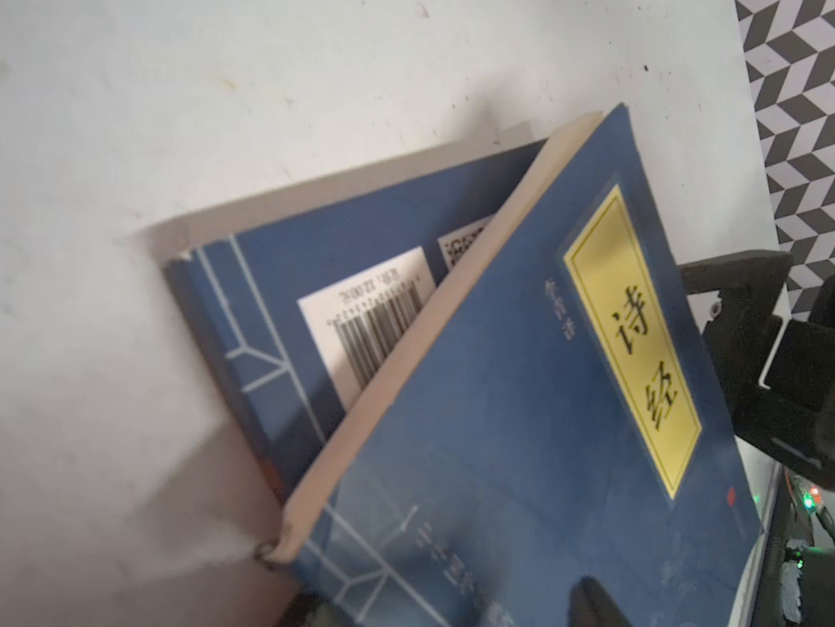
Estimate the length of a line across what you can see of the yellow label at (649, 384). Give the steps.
Actual size ≈ 8.7 cm
Opposite edges: (589, 220), (683, 474)
Size in the image = √((683 − 589)² + (474 − 220)²) = 271 px
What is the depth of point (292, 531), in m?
0.08
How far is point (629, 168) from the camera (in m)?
0.15
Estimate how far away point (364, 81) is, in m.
0.13
